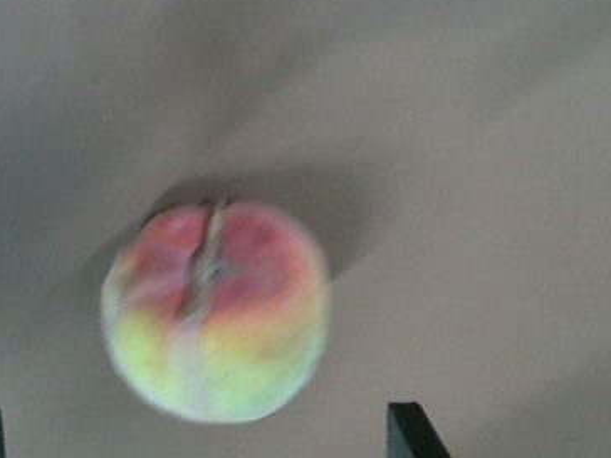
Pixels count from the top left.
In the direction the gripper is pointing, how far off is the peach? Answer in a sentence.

For the fingertips to be even with the peach, the arm must advance 0.05 m.

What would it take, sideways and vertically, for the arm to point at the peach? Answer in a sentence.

The sideways and vertical offset from the gripper's axis to the peach is 0.00 m to the right and 0.01 m up.

